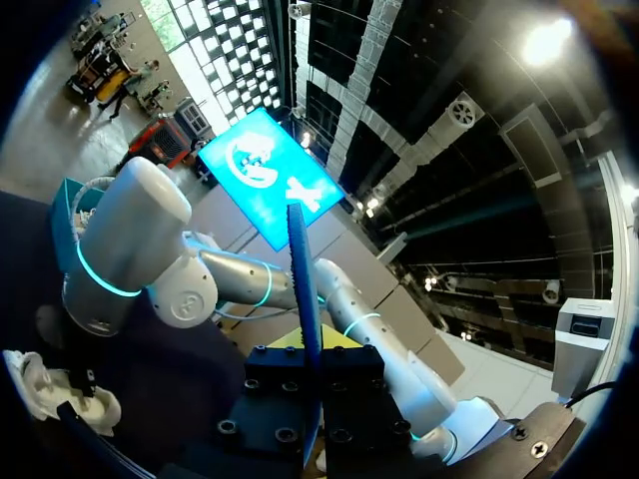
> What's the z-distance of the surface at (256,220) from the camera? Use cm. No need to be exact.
The surface at (256,220) lies at roughly 142 centimetres from the camera.
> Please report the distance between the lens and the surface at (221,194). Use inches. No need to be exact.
The surface at (221,194) lies at roughly 94 inches from the camera.
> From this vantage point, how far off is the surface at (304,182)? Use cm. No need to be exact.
The range from the camera to the surface at (304,182) is 146 centimetres.
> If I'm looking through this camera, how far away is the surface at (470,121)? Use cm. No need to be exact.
The z-distance from the camera to the surface at (470,121) is 259 centimetres.
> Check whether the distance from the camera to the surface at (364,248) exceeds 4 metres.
Nope.
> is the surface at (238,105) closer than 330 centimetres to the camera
Nope.
